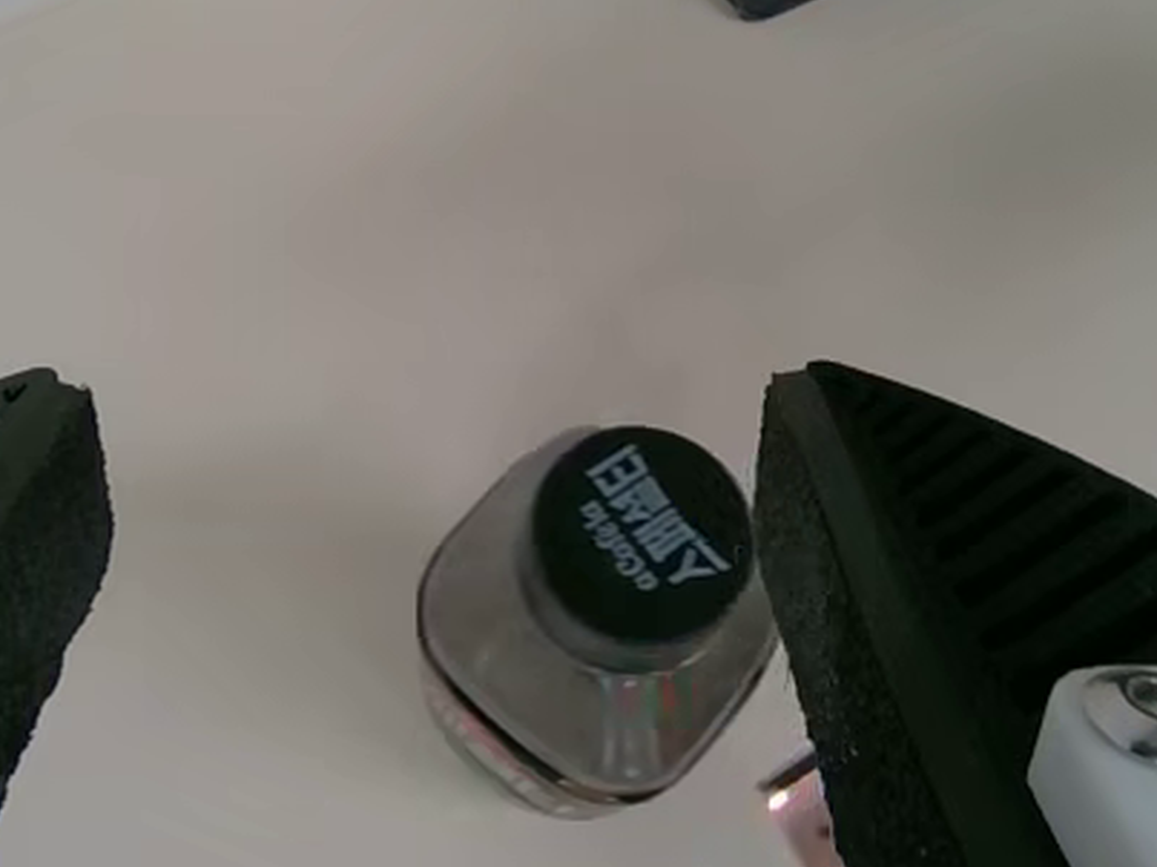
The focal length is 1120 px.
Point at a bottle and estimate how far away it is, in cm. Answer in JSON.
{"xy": [595, 610], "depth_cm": 18.0}
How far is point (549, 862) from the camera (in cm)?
31.0
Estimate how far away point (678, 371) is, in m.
0.383
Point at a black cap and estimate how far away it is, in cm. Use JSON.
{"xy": [638, 515], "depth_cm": 18.8}
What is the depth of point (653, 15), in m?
0.457
